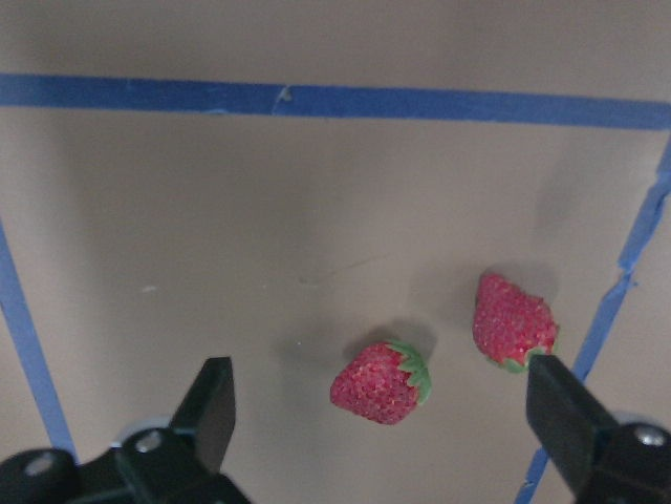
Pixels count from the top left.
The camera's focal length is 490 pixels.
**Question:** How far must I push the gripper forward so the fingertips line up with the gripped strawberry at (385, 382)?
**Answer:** 2.4 centimeters

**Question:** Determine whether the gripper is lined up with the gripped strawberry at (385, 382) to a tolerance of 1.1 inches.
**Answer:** yes

